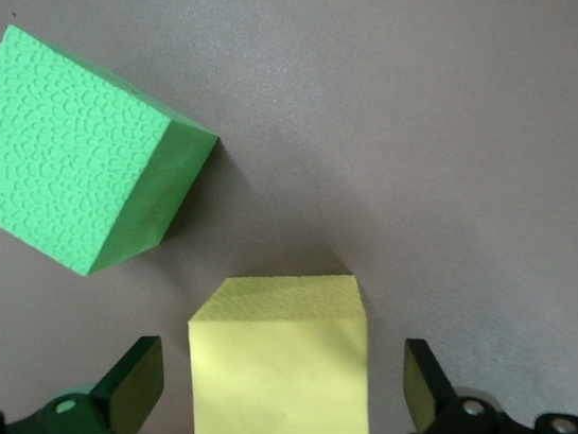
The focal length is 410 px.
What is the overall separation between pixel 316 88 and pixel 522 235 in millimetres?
117

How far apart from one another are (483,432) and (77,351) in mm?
189

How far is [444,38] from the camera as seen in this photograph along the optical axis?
0.178 meters

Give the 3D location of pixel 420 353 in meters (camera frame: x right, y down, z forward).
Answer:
(0.044, 0.045, 0.135)

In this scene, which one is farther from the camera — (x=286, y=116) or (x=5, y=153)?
(x=286, y=116)

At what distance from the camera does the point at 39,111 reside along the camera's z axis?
0.439ft

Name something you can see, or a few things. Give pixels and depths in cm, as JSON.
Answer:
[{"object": "matte yellow cube", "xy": [281, 366], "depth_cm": 13.9}, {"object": "neighbour cube", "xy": [73, 159], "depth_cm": 13.5}]

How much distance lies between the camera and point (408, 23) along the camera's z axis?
0.179 m

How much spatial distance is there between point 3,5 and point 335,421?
22.9cm

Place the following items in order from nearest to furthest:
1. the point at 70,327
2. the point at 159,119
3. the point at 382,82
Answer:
the point at 159,119 → the point at 382,82 → the point at 70,327

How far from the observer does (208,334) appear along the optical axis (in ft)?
0.459

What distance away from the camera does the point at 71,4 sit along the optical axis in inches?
7.47

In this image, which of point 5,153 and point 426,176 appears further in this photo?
point 426,176

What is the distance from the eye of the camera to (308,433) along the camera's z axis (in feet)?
0.461

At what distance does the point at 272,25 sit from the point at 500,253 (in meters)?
0.148

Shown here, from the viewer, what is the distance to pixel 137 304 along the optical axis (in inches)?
8.04

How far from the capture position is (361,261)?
19.3 cm

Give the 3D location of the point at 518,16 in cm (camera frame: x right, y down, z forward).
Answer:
(10.2, -8.9, 17.4)
